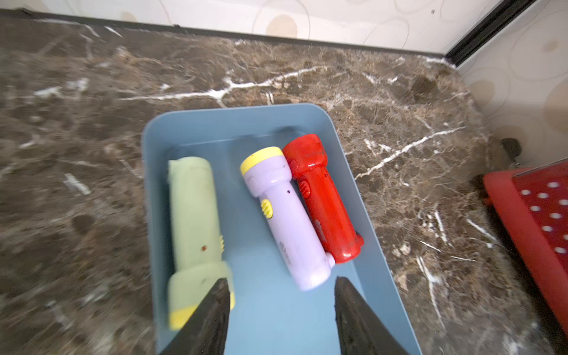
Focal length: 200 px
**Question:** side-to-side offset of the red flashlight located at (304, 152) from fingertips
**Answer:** 23mm right

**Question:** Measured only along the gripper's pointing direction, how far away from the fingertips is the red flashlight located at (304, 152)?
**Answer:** 128mm

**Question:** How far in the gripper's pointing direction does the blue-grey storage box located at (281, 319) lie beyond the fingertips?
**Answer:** 44mm

